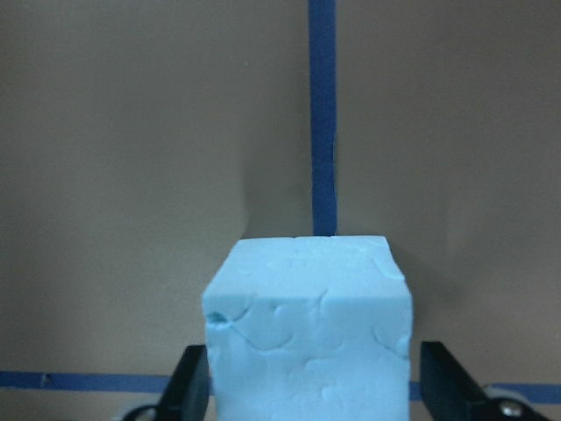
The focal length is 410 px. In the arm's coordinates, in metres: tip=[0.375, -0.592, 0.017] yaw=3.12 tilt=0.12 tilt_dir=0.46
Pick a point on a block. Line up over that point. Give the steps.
Block: pixel (308, 315)
Going straight down, the gripper lands at: (314, 334)
Offset right in the picture ≈ 0.001 m
Offset up in the picture ≈ 0.036 m
Picture right, in the arm's axes = (cos(yaw), sin(yaw)) = (cos(3.12), sin(3.12)) = (-1.000, 0.022)
Picture up, in the arm's axes = (-sin(yaw), cos(yaw)) = (-0.022, -1.000)
Move = offset right × picture right + offset up × picture up = 0.001 × (-1.000, 0.022) + 0.036 × (-0.022, -1.000) = (-0.002, -0.036) m
New position = tip + move = (0.375, -0.592) + (-0.002, -0.036) = (0.373, -0.628) m
Distance to move = √((-0.002)² + (-0.036)²) = 0.036 m
Lined up to begin with (within 0.02 m)? 0.036 ≥ 0.02, so no
